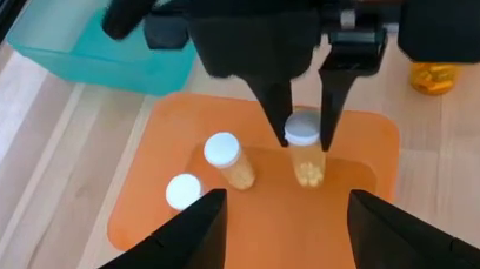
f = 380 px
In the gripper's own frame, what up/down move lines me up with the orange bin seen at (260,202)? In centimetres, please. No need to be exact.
Down 10 cm.
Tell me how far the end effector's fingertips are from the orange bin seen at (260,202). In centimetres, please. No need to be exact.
22 cm.
